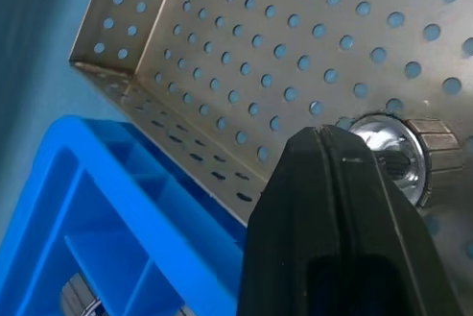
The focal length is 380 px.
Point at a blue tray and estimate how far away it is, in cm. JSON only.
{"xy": [121, 185], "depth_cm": 12.9}
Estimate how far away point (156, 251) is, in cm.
11.4
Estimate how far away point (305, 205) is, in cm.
6.5
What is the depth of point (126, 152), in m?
0.147
